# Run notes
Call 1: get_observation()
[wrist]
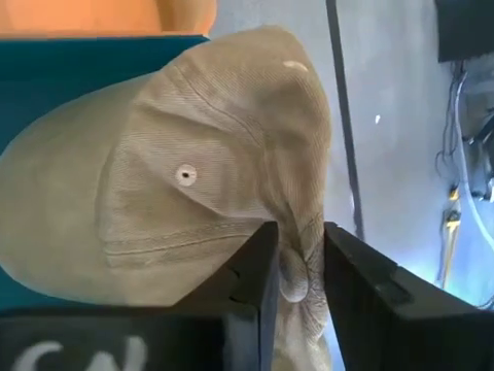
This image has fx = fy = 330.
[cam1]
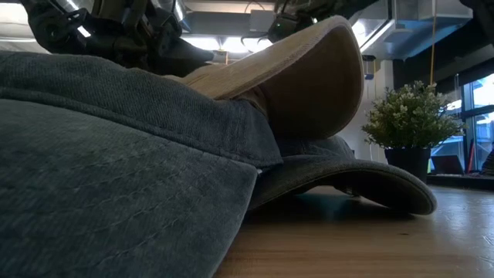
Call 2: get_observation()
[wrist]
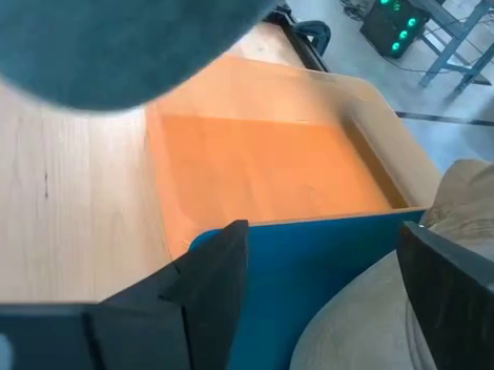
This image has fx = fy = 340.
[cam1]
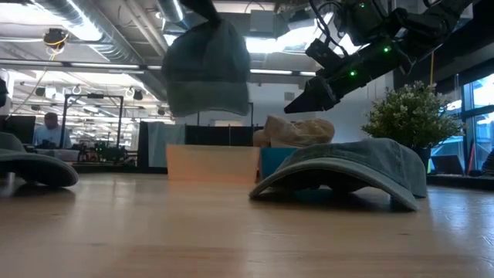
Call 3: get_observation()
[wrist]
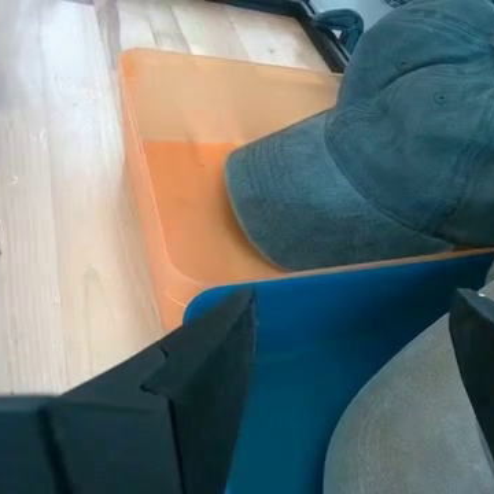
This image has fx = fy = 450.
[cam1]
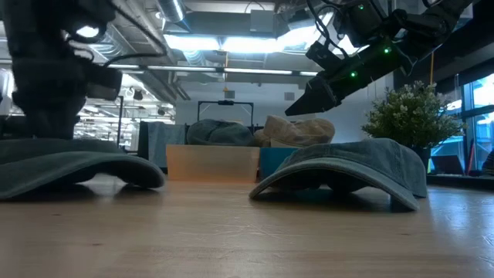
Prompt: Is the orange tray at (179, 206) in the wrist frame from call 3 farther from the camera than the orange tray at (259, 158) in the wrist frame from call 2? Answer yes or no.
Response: no

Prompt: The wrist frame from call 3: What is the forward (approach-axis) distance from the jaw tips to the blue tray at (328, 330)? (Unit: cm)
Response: approximately 13.3 cm

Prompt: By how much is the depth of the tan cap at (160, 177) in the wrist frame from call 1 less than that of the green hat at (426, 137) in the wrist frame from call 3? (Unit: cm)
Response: 13.4 cm

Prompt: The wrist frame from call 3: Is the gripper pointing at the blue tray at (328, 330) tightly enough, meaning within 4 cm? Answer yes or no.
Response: no

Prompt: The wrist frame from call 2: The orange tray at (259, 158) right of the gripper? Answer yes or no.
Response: no

